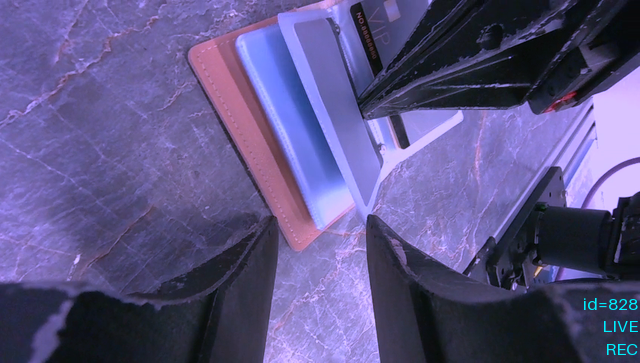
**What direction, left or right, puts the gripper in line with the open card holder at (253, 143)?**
left

